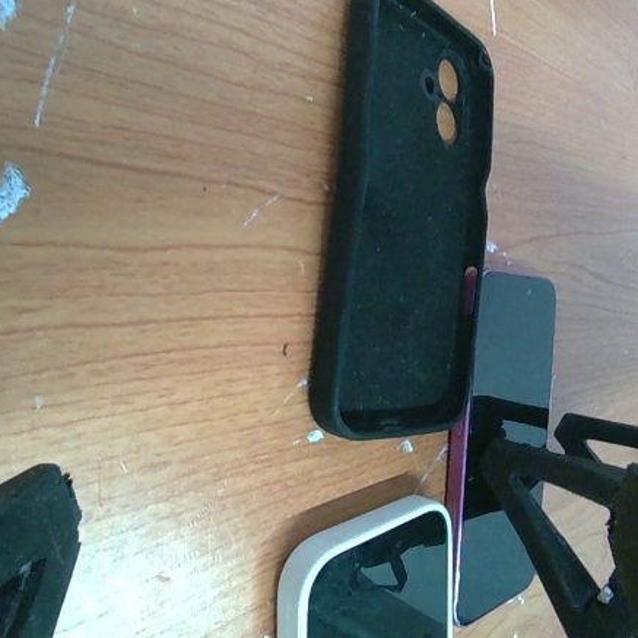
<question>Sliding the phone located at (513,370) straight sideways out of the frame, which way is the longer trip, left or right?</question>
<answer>Left.</answer>
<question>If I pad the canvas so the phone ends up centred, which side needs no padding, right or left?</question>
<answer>Left.</answer>
